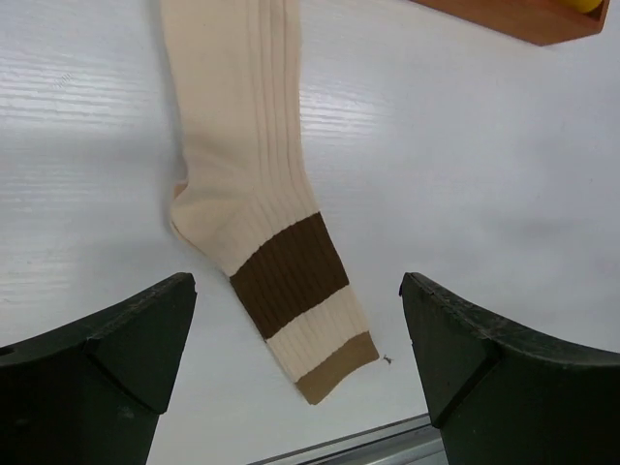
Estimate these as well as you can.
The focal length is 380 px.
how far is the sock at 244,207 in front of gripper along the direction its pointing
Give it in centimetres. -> 8.9 centimeters
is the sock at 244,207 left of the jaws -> yes
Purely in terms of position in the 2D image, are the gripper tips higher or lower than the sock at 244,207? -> lower
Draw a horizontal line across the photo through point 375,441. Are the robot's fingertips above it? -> yes
